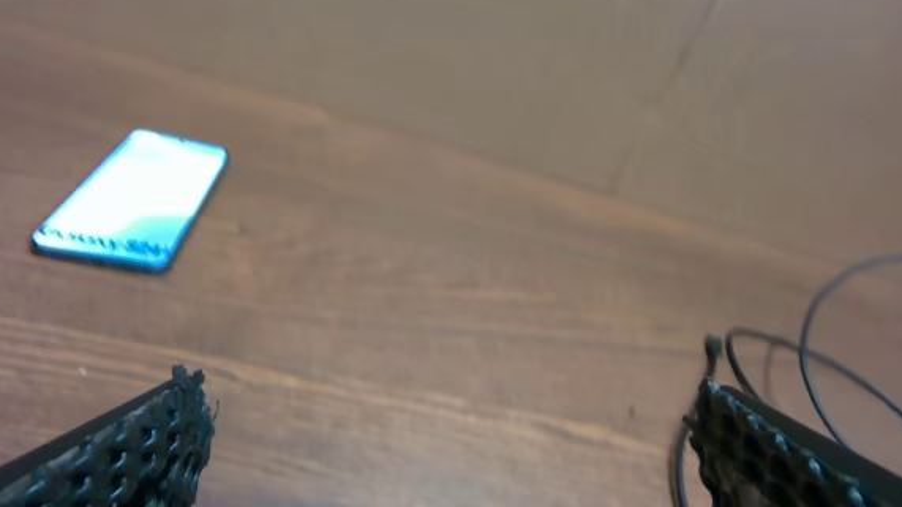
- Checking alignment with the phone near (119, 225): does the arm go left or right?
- Left
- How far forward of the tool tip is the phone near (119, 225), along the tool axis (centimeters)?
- 21.7 centimeters
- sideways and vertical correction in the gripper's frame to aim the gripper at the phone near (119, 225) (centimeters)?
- Left by 21.3 centimeters, down by 7.0 centimeters
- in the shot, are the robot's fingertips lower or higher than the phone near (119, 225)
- Lower
